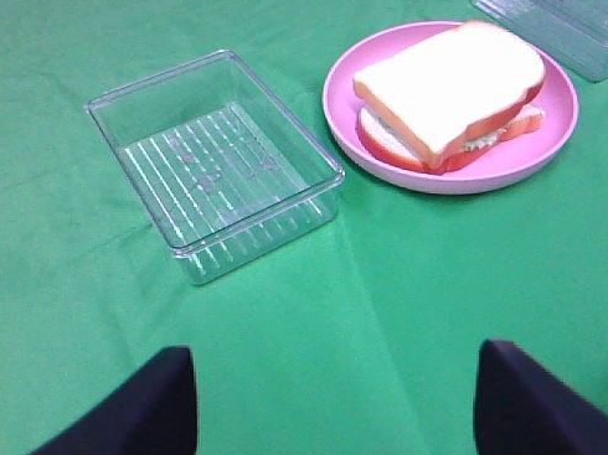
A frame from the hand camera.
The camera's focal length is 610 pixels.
the spot at (370,93) z distance from camera: 50 cm
the spot at (287,120) or the spot at (451,290) farther away: the spot at (287,120)
lens-to-spot at (573,106) distance: 49 cm
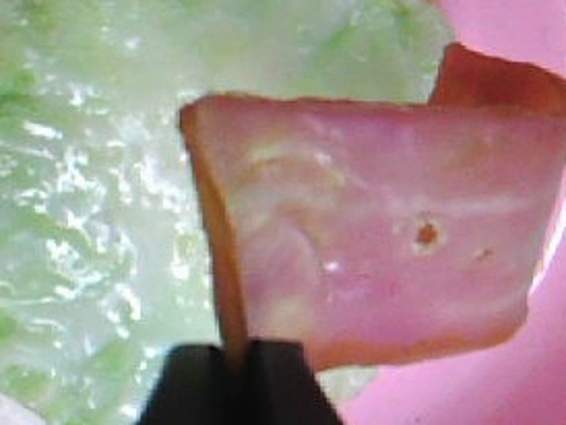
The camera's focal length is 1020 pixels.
the spot at (168,248) z distance from camera: 20 cm
lens-to-spot at (191,285) distance: 21 cm
